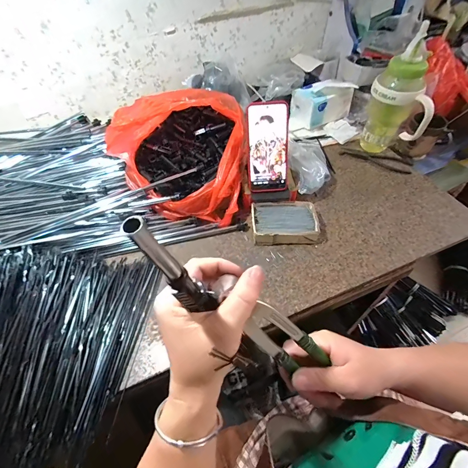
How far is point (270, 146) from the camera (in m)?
0.52
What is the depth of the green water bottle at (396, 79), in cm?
62.0
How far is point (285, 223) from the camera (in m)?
0.54
